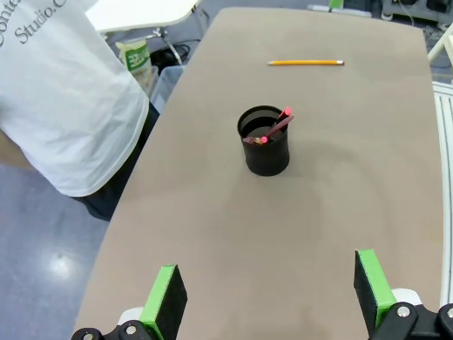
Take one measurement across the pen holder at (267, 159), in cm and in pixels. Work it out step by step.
Physical span ≈ 12.5 cm
Edge pixels: (256, 106), (274, 174)
Span in the image = sqrt((274 - 256)^2 + (174 - 106)^2) = 70 px
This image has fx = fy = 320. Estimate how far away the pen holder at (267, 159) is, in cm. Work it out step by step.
Depth = focal length * physical span / span in the image = 320 * 12.5 / 70 = 57.1 cm
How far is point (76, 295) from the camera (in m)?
1.42
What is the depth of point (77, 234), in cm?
159.6
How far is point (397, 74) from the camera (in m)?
0.68
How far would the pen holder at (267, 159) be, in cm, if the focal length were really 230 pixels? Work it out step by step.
Depth = focal length * physical span / span in the image = 230 * 12.5 / 70 = 41.1 cm
